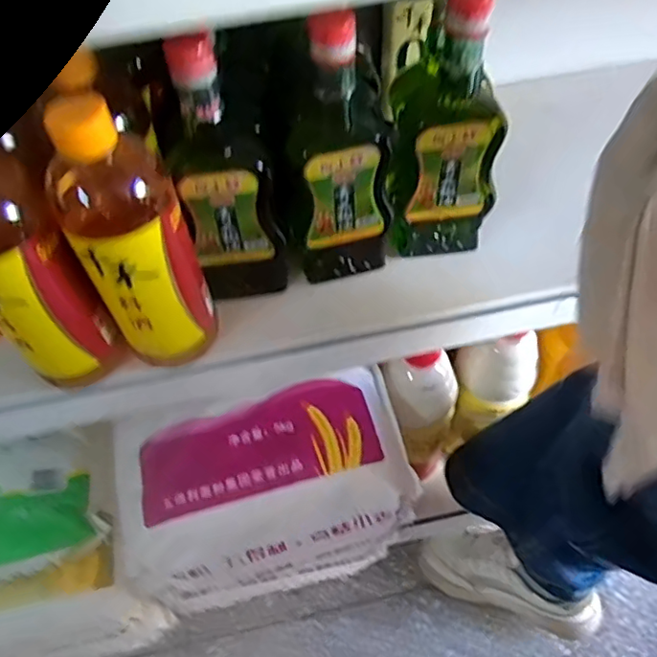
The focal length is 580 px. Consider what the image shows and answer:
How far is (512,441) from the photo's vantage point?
687 mm

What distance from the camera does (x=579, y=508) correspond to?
0.52 metres

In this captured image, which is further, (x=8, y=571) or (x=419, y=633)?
(x=419, y=633)

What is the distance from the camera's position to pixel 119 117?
1.297 feet

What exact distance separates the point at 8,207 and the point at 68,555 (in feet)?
1.35

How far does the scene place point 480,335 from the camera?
50.8 cm

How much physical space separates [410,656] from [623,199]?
65.5 centimetres

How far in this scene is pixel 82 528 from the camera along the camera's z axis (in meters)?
0.62

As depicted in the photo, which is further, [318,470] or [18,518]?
[18,518]

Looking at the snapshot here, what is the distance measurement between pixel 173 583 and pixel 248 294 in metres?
0.29

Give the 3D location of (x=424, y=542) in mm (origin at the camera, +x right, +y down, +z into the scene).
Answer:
(135, 300, 818)

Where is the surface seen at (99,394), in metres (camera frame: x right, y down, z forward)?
(-0.187, 0.053, 0.475)

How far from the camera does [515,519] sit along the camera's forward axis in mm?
679

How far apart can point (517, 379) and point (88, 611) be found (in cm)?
51.4

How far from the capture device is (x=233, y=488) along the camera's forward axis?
0.53m

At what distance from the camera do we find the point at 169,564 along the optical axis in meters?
0.53

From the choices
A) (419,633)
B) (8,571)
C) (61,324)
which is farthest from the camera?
(419,633)

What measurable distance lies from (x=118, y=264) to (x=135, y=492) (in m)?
0.28

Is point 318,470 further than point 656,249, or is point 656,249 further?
point 318,470

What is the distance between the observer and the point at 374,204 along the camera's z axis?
45.8cm

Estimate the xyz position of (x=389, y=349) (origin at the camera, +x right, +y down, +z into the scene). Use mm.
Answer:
(54, 18, 514)

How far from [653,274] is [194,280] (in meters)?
0.31

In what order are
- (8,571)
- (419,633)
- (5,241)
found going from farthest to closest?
(419,633), (8,571), (5,241)
